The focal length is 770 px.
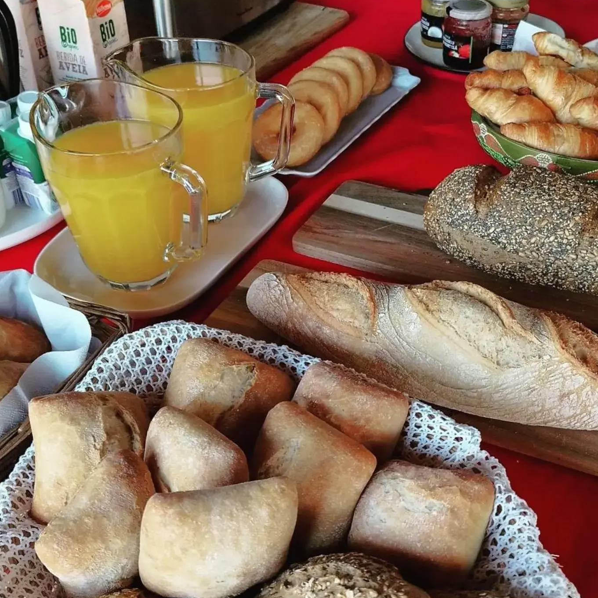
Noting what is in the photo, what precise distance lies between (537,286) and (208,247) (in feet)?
1.41

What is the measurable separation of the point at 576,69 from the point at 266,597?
1011 mm

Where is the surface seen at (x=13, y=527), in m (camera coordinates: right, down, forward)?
(-0.22, 0.18, 0.61)

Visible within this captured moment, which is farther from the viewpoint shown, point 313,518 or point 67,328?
point 67,328

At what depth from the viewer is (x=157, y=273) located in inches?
38.2

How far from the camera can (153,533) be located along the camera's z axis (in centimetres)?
52

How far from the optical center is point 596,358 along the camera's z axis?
2.52 ft

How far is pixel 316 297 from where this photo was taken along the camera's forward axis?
856 millimetres

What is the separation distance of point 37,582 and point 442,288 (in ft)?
1.60

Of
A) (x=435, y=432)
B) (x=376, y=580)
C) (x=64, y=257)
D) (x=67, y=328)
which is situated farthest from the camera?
(x=64, y=257)

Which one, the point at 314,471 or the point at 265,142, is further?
the point at 265,142

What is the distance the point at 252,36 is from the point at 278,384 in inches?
42.8

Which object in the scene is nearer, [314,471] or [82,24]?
[314,471]

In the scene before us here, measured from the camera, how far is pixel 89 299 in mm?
949

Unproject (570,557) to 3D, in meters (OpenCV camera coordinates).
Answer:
(0.24, 0.23, 0.67)

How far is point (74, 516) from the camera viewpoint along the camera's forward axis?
1.85 ft

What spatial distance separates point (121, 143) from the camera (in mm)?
931

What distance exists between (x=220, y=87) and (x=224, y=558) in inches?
25.3

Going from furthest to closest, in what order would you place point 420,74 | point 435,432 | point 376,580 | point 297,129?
point 420,74, point 297,129, point 435,432, point 376,580

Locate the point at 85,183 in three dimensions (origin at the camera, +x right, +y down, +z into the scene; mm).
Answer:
(-229, -123, 856)

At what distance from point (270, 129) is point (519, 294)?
19.1 inches

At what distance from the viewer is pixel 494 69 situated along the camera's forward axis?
1.23 metres

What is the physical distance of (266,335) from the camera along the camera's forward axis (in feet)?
2.93
